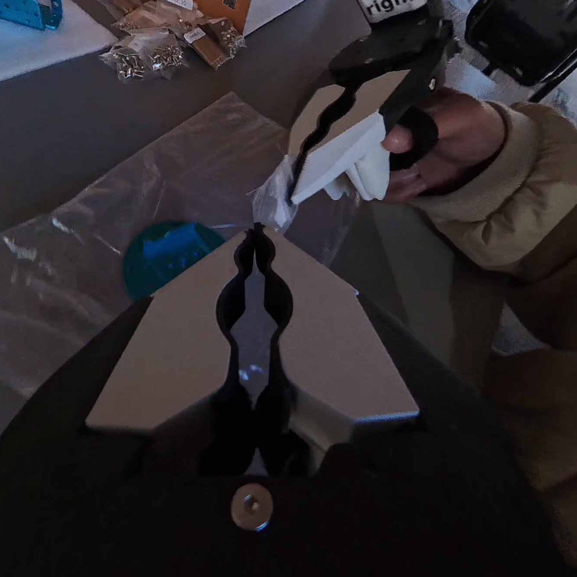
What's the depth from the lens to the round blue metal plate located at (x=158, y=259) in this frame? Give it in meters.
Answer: approx. 0.232 m
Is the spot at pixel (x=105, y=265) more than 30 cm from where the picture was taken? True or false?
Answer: false
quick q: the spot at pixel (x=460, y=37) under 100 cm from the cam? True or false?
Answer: false
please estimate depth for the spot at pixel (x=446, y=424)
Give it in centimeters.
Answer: approx. 7.0 cm
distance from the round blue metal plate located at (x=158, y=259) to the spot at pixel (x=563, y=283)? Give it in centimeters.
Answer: approx. 36.3 cm
